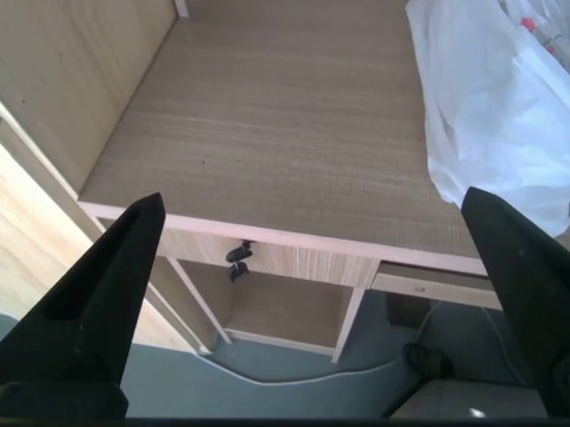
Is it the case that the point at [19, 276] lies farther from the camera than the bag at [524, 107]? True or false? true
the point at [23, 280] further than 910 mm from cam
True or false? false
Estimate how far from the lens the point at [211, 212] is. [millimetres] approximately 380 mm
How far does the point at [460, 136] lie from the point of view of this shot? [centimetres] approximately 31.4 cm
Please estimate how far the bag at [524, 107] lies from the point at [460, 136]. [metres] approximately 0.048 m
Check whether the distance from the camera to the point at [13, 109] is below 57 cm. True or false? true
